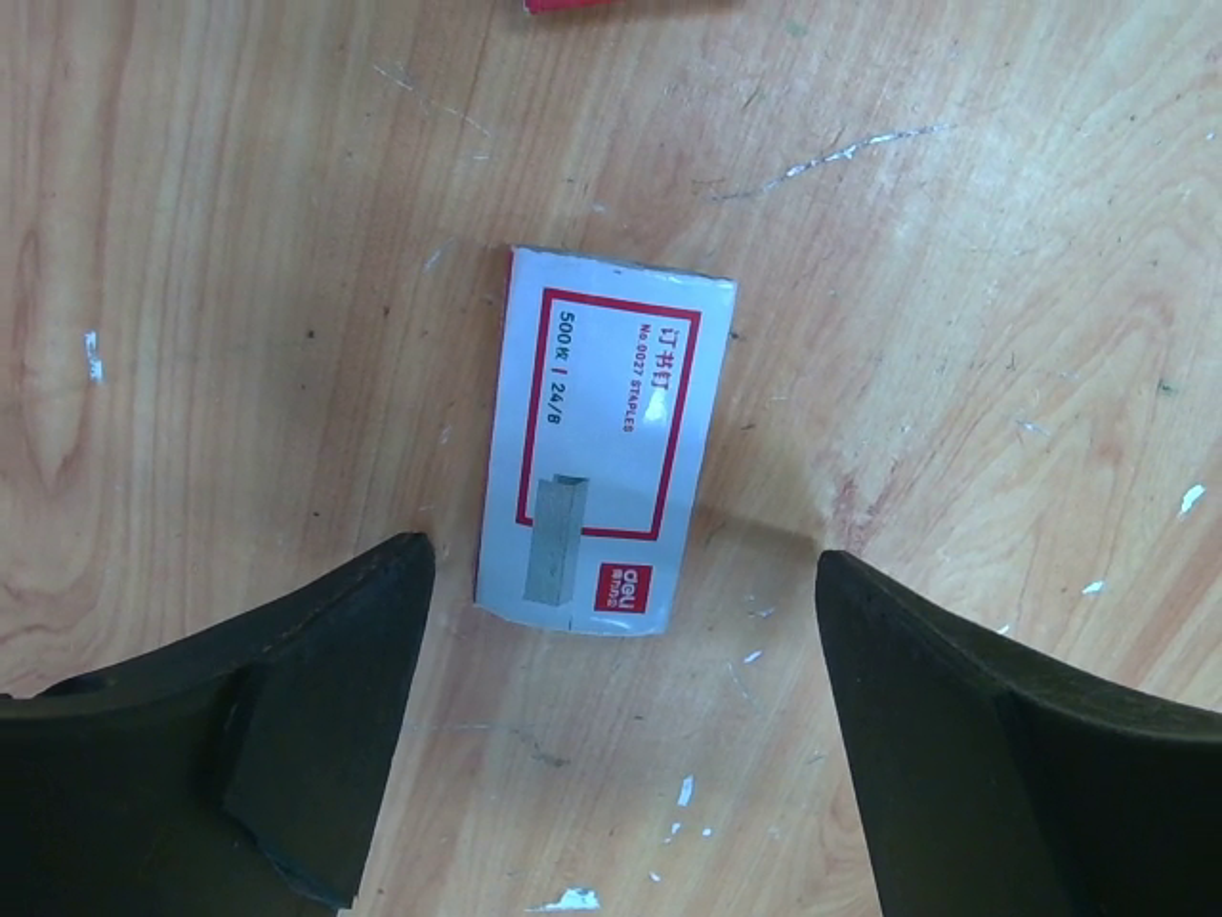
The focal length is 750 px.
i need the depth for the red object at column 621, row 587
approx. 141 mm

